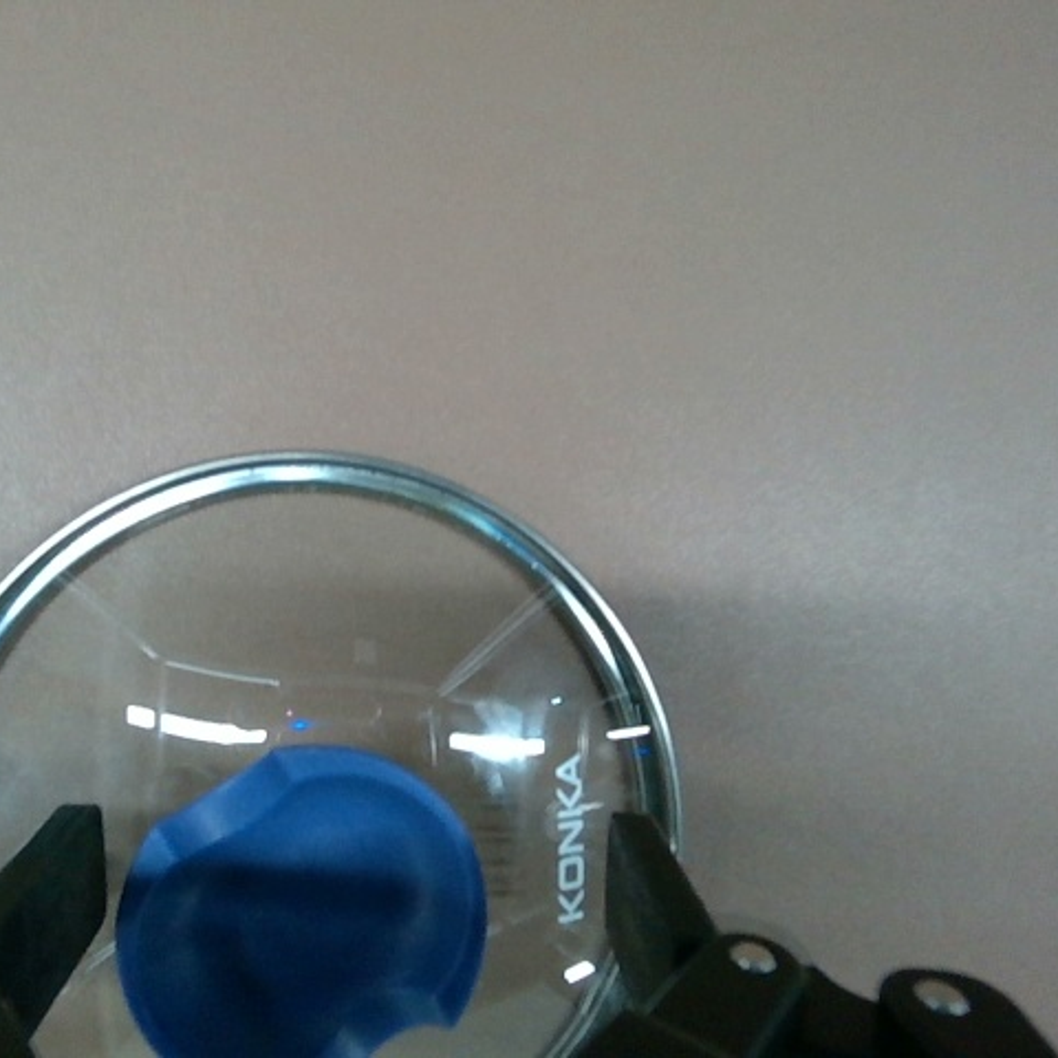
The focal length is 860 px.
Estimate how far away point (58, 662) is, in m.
0.19
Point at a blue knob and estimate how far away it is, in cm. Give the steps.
Position in the image: (303, 913)
Edge pixels: (122, 902), (483, 902)
Apparent span = 483 − 122 = 361 px
Real span ≈ 6.1 cm
Distance from the camera = focal length × real span ÷ apparent span = 860 × 6.1 ÷ 361 = 14.5 cm
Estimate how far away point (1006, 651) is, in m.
0.22
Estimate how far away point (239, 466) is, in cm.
19.7
